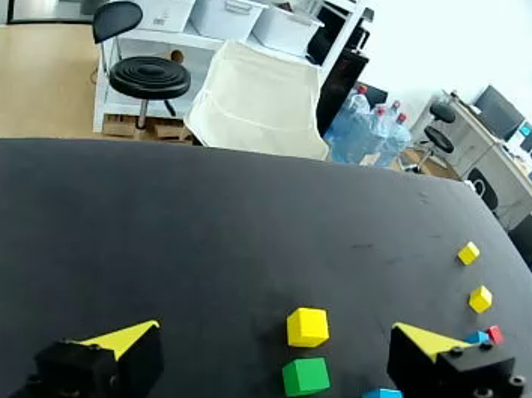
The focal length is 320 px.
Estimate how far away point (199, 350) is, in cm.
25.6
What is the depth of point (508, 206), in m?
2.513
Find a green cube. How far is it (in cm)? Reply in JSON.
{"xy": [305, 374], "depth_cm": 24.8}
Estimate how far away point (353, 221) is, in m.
0.475
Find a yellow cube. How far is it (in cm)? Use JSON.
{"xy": [308, 332], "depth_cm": 27.9}
